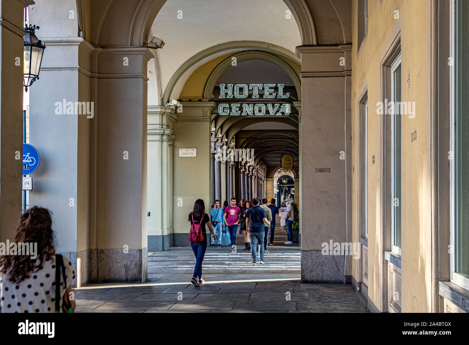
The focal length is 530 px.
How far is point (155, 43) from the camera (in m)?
11.047
